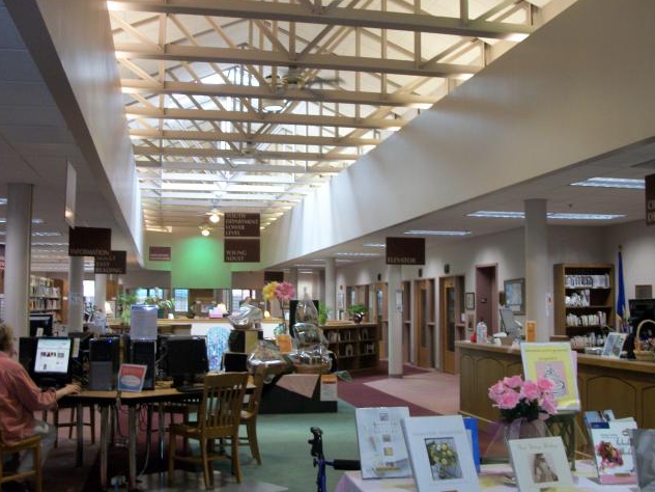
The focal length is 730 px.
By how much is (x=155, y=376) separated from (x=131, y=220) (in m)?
7.83

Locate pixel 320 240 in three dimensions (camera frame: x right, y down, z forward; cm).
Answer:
(-16, -13, 1735)

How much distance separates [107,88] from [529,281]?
5260 mm

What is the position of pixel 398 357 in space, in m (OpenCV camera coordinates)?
(1.50, 2.36, 15.42)

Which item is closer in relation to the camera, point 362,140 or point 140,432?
point 140,432

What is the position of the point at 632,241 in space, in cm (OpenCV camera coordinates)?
(503, -8, 1204)

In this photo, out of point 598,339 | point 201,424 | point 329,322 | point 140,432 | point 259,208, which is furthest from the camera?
point 259,208

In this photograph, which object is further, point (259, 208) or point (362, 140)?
point (259, 208)

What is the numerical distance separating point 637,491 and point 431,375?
43.3 feet

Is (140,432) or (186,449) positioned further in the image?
(140,432)

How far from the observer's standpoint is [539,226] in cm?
906

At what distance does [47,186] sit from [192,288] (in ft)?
59.1

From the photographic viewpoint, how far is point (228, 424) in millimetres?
6401

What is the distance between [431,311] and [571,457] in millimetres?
14566

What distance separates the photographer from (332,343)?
1630 centimetres

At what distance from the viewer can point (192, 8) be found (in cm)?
696

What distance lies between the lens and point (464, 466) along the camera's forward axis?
2.85 m

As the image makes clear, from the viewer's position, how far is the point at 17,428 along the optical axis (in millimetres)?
5767

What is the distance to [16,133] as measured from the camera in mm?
6152

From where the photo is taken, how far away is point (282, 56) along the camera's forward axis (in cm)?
867

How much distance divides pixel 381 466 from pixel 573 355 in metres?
1.15

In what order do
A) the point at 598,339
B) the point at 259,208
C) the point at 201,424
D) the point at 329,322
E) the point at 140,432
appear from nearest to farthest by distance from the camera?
the point at 201,424 → the point at 140,432 → the point at 598,339 → the point at 329,322 → the point at 259,208

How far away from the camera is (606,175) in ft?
24.4
